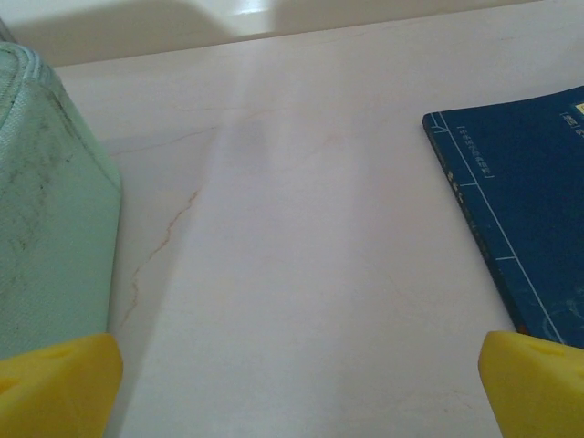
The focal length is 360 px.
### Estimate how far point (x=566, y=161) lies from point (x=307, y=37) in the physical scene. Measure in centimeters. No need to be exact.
27cm

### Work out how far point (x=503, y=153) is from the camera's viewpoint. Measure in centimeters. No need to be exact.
About 20cm.

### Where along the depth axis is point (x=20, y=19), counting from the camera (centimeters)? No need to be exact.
39cm or so.

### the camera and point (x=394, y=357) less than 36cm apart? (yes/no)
Yes.

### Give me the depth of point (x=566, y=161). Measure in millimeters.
Approximately 193mm.

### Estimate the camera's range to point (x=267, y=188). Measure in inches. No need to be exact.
Point (x=267, y=188) sits about 9in away.

